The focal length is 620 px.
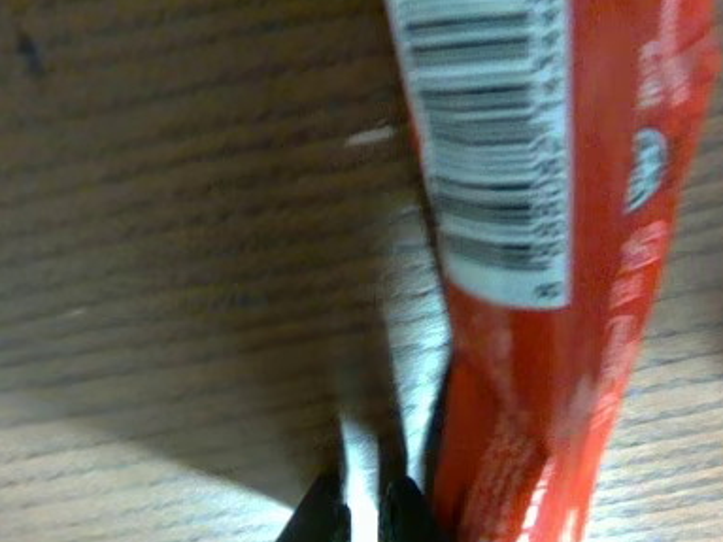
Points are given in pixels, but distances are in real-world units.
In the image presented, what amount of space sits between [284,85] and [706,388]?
74 millimetres

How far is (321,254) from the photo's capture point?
7.8 centimetres

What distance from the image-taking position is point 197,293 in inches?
3.12

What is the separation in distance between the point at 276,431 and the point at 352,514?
2.0cm

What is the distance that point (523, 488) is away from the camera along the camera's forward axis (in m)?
0.08

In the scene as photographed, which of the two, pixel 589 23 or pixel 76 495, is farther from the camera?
pixel 76 495

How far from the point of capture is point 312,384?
0.09 metres

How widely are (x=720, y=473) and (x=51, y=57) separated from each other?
11.2 centimetres

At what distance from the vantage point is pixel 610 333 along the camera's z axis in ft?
0.24

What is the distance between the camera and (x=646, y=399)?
0.09 meters

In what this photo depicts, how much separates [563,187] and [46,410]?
0.244ft

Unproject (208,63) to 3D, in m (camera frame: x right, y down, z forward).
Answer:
(-0.017, -0.023, 0.068)

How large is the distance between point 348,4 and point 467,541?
2.73 inches

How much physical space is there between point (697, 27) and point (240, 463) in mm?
81

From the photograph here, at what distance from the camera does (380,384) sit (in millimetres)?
86

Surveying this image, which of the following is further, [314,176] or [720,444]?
[720,444]

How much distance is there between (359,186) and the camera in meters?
0.07

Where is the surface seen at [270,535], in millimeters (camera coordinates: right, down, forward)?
(-15, 43, 97)

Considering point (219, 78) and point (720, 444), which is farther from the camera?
point (720, 444)

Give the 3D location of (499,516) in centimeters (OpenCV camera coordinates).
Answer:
(1.8, 3.3, 8.0)

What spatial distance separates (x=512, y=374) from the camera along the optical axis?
0.241 ft
